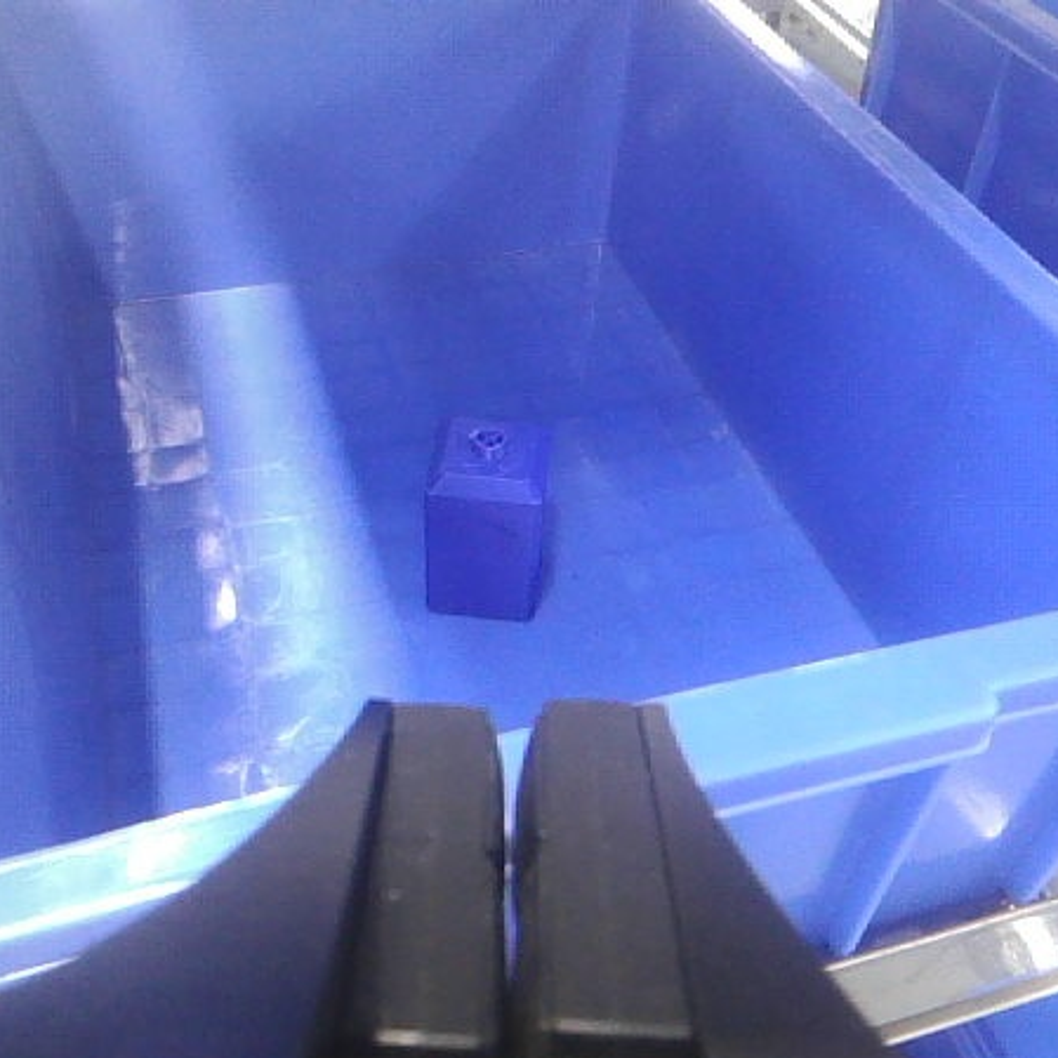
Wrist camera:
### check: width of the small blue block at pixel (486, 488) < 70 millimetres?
Yep.

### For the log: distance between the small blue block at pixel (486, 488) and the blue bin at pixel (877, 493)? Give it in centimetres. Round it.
Approximately 15 centimetres.

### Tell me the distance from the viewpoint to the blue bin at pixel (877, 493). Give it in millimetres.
Approximately 454 millimetres.

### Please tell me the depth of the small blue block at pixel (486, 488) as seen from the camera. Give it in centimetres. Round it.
Approximately 43 centimetres.

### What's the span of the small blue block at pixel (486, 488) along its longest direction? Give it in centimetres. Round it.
Approximately 8 centimetres.

